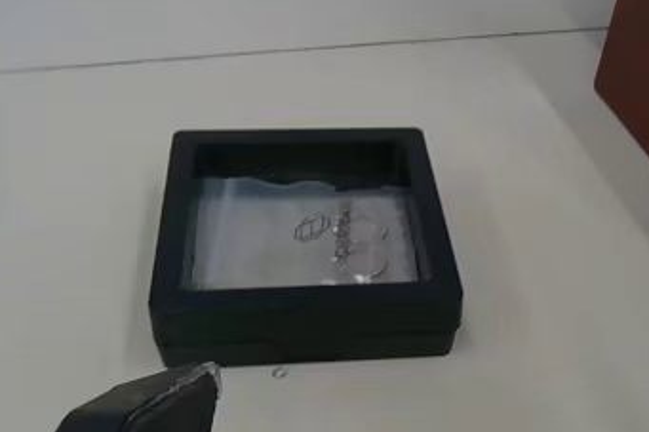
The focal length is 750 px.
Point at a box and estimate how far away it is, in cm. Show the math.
Location: (303, 240)
Edges: (156, 249), (449, 244)
Apparent size = √((449 − 156)² + (249 − 244)²) = 293 px
True size ≈ 6.9 cm
Distance = focal length × true size ÷ apparent size = 750 × 6.9 ÷ 293 = 17.7 cm
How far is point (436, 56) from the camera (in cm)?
28.1
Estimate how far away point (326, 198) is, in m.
0.21
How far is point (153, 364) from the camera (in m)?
0.17
